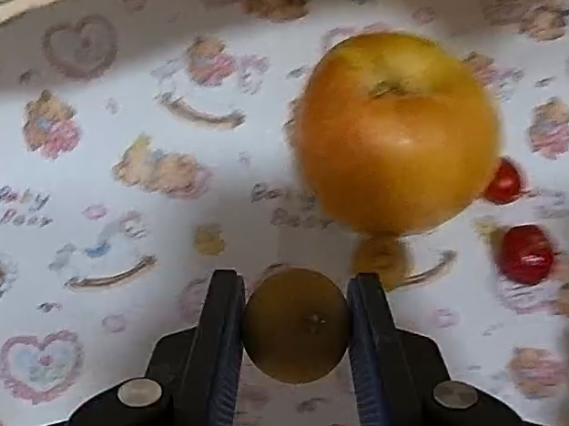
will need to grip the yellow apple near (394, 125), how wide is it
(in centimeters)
8.1
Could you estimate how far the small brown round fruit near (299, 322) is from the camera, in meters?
0.108
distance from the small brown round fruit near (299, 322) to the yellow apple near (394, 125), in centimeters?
10.5
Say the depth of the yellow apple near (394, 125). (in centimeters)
19.7
